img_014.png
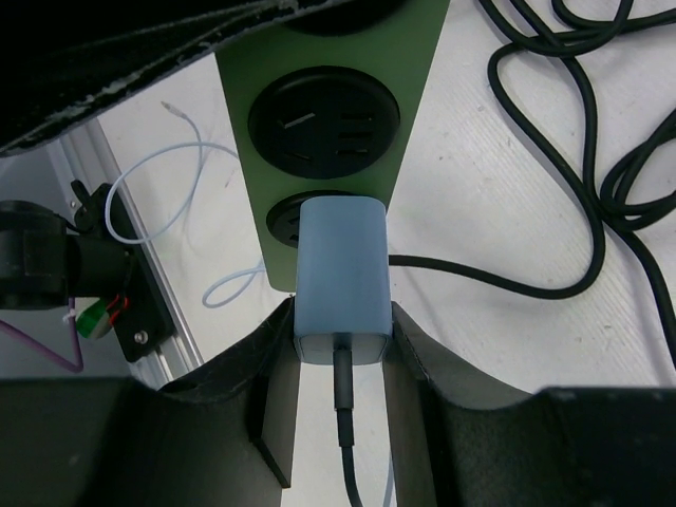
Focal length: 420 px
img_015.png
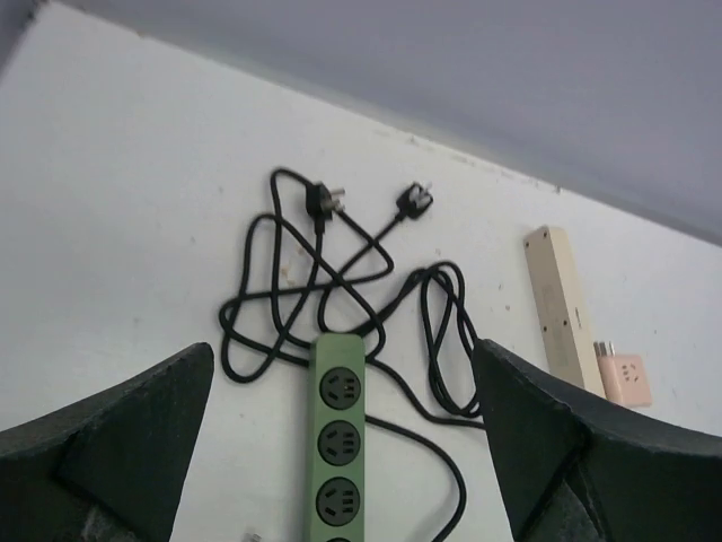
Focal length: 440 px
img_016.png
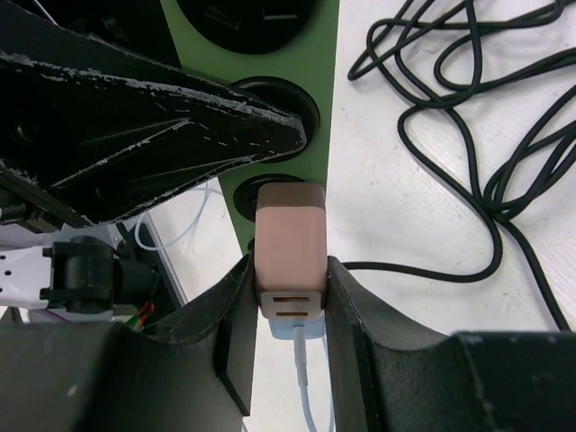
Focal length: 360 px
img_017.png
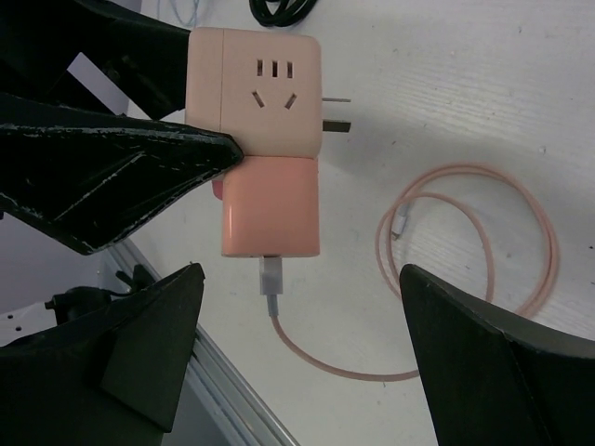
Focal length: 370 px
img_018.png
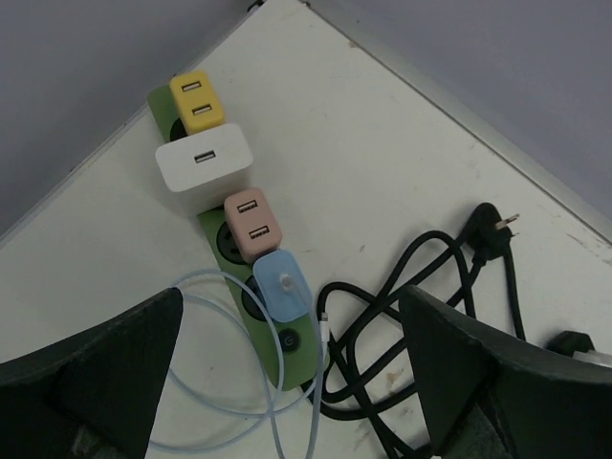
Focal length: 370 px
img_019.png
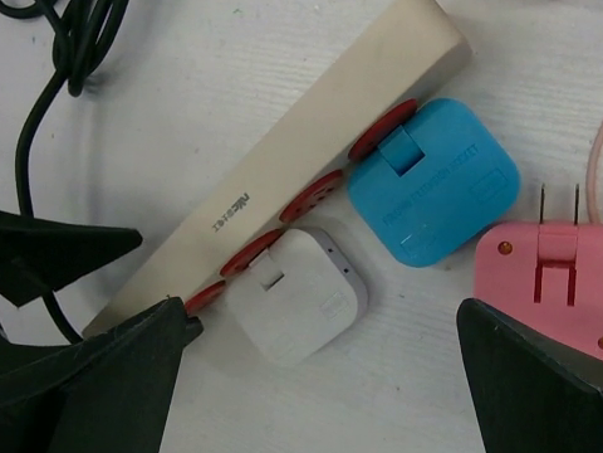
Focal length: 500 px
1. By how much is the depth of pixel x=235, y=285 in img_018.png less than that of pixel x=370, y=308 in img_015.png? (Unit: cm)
15.7
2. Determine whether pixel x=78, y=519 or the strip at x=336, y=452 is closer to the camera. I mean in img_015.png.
pixel x=78, y=519
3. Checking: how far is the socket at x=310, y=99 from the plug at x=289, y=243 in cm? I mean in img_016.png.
5.0
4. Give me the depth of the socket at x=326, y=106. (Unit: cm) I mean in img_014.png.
9.5
